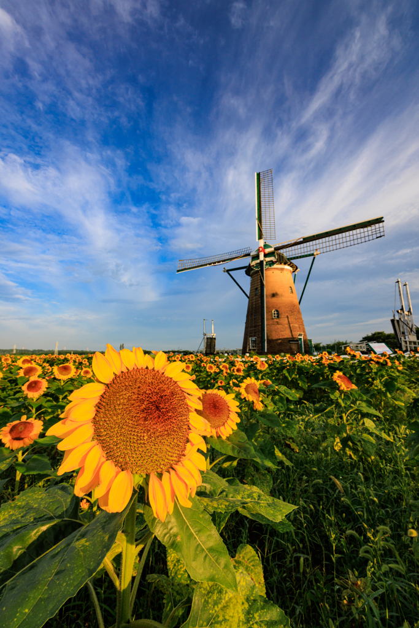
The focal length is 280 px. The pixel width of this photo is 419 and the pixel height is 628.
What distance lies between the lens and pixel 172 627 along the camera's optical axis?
4.04 ft

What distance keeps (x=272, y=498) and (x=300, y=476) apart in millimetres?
2515

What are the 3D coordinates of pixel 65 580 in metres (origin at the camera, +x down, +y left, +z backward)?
(0.75, 0.41, -0.80)

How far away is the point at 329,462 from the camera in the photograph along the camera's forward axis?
12.3 feet

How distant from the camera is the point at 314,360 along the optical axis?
9.07m

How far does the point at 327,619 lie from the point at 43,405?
3377 millimetres

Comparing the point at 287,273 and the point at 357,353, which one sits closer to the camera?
the point at 357,353

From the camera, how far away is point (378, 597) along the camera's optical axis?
1.90 m

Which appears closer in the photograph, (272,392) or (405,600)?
(405,600)

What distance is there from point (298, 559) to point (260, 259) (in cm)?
2507

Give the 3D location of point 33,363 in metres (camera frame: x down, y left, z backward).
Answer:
(1.05, 3.73, -6.00)

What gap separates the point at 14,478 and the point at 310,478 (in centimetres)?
367

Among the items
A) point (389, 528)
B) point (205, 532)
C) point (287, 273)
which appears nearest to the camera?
point (205, 532)

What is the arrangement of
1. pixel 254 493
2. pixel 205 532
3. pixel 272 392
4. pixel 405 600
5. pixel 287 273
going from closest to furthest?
1. pixel 205 532
2. pixel 254 493
3. pixel 405 600
4. pixel 272 392
5. pixel 287 273

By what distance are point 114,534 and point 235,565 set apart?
0.94 meters

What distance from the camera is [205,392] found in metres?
2.48

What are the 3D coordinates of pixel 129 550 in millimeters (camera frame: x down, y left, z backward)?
(868, 293, -1039)

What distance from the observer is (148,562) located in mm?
2234

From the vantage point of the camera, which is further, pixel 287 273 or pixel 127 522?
pixel 287 273

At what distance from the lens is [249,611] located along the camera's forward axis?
1.05 m

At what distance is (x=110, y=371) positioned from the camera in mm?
1076

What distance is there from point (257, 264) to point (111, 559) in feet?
86.6

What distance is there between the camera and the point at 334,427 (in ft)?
13.1
